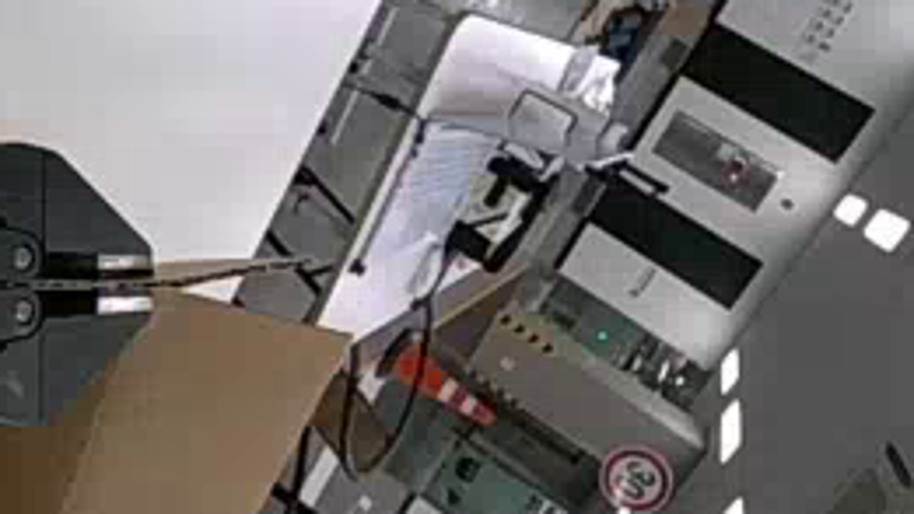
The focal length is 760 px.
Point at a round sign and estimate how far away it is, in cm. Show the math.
Position in the image: (635, 480)
Opposite edges: (604, 480), (670, 480)
Size in pixels = 670 − 604 = 66 px
Real size ≈ 42.1 cm
Distance from the camera = focal length × real size / size in pixels = 760 × 42.1 / 66 = 484.8 cm
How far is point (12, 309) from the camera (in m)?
0.15
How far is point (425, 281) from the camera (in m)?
1.50
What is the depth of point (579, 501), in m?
12.95
